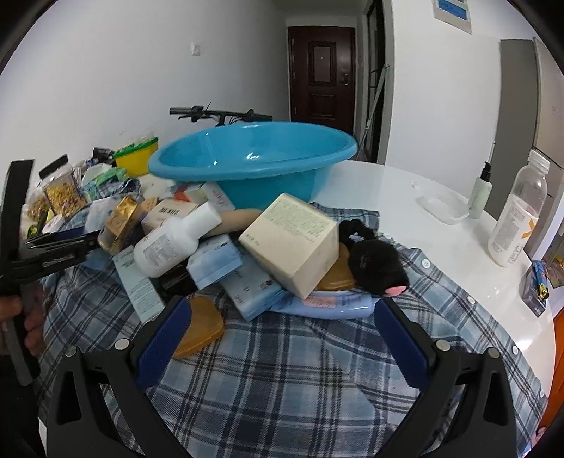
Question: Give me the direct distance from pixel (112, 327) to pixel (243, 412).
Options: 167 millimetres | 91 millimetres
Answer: 167 millimetres

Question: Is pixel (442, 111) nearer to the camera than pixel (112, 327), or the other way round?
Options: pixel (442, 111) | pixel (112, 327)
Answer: pixel (112, 327)

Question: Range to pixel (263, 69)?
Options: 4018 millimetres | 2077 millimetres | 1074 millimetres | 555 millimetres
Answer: 2077 millimetres

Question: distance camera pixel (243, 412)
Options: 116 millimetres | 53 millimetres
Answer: 116 millimetres

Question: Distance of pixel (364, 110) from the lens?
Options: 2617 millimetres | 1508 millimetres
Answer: 2617 millimetres

